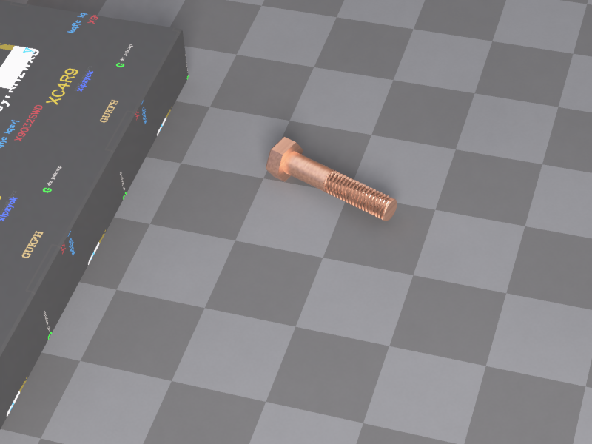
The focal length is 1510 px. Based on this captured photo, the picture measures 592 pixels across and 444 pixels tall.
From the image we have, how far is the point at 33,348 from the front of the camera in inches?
17.73

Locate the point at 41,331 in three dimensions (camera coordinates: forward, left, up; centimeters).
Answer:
(45.4, 7.6, -3.3)

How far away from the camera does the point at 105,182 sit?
1.582 ft

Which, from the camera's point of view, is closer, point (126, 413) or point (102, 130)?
point (126, 413)

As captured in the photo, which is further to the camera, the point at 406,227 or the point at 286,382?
the point at 406,227

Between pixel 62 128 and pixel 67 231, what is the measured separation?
0.154 ft

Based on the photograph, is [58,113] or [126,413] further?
[58,113]

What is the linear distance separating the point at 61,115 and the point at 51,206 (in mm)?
42

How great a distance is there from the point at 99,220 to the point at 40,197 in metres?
0.022

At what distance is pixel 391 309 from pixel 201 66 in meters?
0.134

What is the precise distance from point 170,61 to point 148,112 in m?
0.023

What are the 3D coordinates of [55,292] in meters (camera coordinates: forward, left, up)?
(0.459, 0.073, -0.021)

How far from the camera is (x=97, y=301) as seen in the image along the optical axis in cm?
47.1

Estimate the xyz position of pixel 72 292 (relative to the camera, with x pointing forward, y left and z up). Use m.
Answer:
(0.472, 0.070, -0.022)

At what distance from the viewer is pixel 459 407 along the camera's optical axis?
1.431ft

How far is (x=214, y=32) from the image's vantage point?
22.05 inches

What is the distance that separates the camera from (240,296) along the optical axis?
470 millimetres

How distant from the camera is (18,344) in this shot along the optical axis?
0.439 m

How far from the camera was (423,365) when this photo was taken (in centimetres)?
44.8

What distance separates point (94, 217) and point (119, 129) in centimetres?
3.2

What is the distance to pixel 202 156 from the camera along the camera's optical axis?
51.4 centimetres

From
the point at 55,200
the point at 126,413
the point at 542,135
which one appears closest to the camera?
the point at 126,413

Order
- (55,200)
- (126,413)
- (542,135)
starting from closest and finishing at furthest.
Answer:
1. (126,413)
2. (55,200)
3. (542,135)
